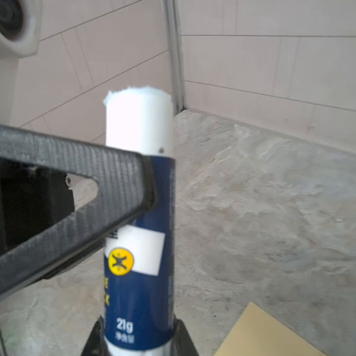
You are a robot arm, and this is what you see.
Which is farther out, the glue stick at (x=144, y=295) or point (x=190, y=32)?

Point (x=190, y=32).

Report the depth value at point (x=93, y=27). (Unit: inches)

Approx. 23.2 inches.

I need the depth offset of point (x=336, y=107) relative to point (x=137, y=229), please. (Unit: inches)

Approx. 19.8 inches.

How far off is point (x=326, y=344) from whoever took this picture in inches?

Approx. 12.3 inches.

